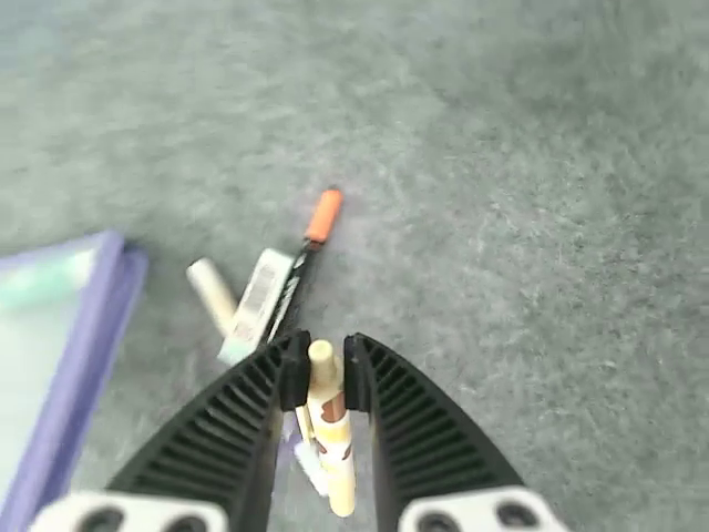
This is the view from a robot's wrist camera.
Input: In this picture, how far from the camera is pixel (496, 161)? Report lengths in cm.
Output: 24.9cm.
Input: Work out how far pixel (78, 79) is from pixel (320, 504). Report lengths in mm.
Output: 271mm.
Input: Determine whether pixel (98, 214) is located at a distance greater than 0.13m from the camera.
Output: Yes.
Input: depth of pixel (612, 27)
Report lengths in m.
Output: 0.237m.
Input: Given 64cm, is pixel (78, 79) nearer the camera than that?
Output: Yes.
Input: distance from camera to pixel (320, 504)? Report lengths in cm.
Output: 27.4cm.
